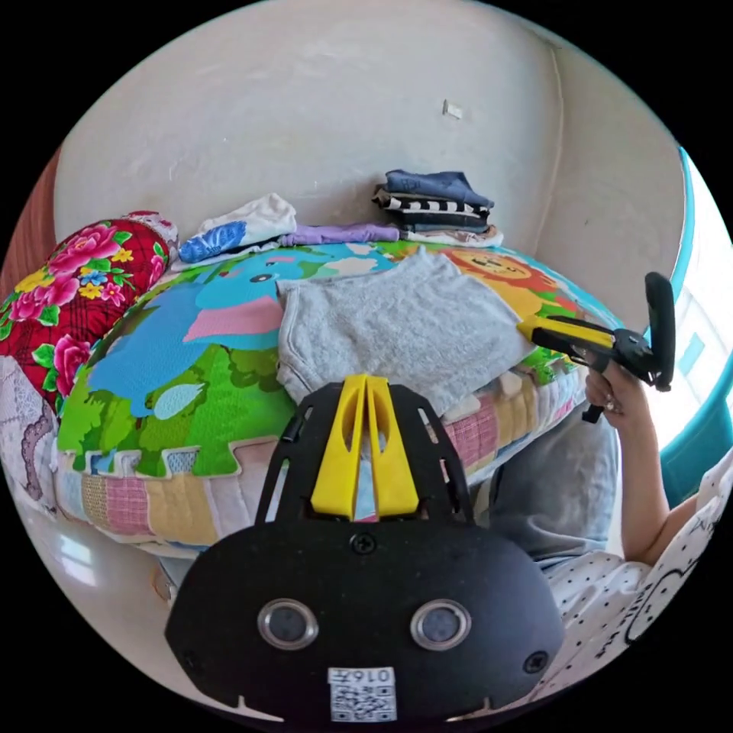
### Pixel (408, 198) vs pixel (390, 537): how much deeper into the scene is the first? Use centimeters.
62.1

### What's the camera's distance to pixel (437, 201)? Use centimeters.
66.7

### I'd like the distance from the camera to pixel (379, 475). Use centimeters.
6.9

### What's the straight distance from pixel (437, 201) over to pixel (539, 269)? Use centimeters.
50.1

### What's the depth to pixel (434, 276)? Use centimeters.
35.2

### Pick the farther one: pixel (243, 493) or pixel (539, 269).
pixel (539, 269)

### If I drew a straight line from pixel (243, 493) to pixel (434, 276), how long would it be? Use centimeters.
41.9

